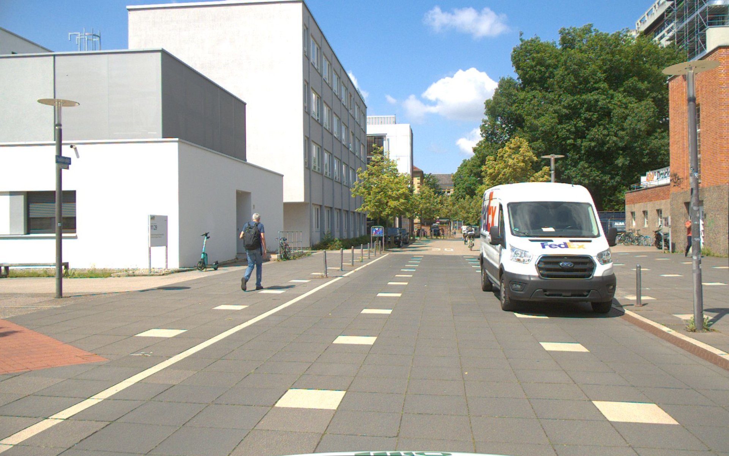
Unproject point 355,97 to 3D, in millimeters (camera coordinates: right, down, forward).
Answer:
(-1618, -12980, 65700)

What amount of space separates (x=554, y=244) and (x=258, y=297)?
6.24 metres

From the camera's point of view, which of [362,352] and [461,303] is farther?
[461,303]

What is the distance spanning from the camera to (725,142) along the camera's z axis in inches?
1078

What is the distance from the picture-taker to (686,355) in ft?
24.6

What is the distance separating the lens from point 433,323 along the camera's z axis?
974 cm

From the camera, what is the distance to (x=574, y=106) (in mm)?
56355

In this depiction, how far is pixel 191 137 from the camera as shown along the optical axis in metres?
26.7

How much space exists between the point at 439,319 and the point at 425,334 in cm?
162

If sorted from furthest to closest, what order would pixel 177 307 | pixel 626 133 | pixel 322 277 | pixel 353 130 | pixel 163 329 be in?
pixel 353 130, pixel 626 133, pixel 322 277, pixel 177 307, pixel 163 329

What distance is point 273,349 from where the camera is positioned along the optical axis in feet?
25.3

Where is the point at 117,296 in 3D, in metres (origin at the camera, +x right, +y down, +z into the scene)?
(-5.39, 1.46, 13.08)

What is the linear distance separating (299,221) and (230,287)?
27.3 meters

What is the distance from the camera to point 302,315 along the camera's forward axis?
10553 mm

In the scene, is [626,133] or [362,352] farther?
[626,133]

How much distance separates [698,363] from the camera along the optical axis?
7038 mm

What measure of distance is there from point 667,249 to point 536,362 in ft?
96.3

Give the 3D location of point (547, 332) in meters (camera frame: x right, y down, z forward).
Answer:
(2.59, 1.51, 8.99)

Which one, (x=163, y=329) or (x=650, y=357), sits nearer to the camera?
(x=650, y=357)

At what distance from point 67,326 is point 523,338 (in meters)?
6.59

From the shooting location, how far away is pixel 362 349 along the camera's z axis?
7.64 meters

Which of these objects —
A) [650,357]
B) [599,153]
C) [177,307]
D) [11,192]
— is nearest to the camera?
[650,357]

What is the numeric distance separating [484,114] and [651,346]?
62.1 m
